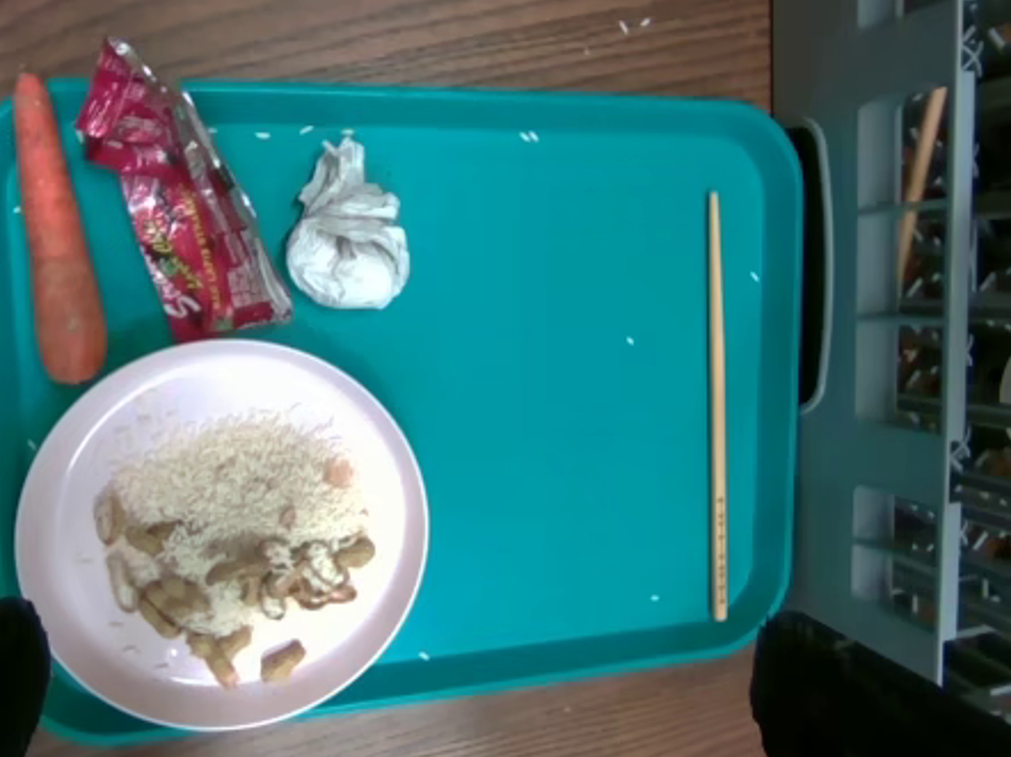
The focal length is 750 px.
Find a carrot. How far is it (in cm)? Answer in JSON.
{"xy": [62, 275], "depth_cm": 30.9}
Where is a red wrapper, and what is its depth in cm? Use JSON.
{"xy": [225, 293], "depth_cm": 33.5}
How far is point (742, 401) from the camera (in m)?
0.418
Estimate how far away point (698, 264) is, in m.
0.403
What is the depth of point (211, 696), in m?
0.359
